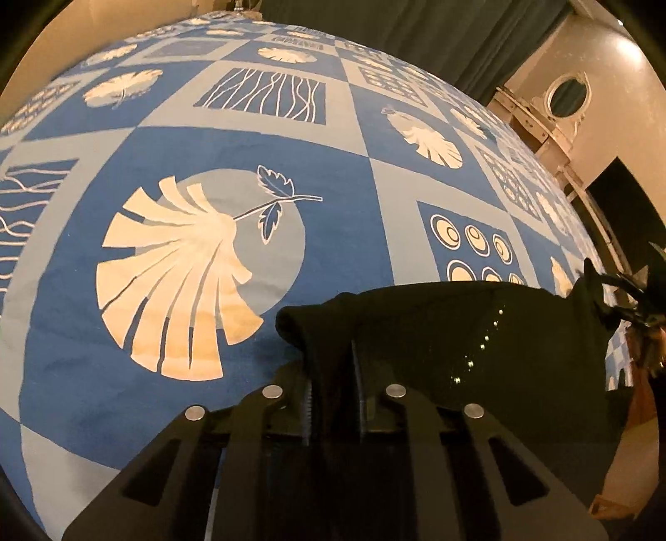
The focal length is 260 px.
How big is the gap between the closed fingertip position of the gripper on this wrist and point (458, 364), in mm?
77

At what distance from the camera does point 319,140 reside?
22.1 cm

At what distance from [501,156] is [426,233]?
0.54 meters

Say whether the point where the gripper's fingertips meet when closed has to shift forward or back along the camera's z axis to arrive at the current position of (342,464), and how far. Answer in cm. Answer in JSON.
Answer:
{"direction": "back", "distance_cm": 5.1}

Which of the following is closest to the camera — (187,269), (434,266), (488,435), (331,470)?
(488,435)

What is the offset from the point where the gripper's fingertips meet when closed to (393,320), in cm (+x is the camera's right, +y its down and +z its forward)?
(3.2, -1.2, 0.3)

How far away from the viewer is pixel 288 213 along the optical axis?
0.16 meters

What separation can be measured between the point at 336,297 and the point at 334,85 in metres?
0.38

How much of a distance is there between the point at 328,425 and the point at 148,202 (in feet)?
0.55

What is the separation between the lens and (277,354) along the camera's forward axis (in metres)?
0.12

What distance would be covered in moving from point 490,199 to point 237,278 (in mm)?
341

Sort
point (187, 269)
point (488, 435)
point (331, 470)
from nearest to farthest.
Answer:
point (488, 435) < point (331, 470) < point (187, 269)

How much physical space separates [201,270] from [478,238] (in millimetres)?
250

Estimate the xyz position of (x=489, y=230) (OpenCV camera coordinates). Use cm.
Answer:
(18.2, -5.5, 25.2)

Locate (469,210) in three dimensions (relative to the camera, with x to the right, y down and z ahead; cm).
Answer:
(15.5, -7.6, 25.4)

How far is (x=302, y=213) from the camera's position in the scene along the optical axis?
0.17 metres

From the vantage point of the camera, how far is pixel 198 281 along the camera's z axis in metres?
0.12

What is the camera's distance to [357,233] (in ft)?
0.57

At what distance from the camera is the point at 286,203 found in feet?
0.55

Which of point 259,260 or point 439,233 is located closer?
point 259,260

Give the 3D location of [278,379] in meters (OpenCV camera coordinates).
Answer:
(-0.020, 0.037, 0.086)

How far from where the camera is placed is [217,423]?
0.210 ft

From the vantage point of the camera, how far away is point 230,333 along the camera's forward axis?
0.378 ft

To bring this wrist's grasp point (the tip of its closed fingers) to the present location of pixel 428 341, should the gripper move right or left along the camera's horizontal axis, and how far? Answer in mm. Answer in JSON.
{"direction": "right", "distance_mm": 54}

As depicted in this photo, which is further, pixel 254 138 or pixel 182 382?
pixel 254 138

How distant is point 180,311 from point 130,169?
0.13 metres

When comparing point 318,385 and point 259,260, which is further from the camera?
point 259,260
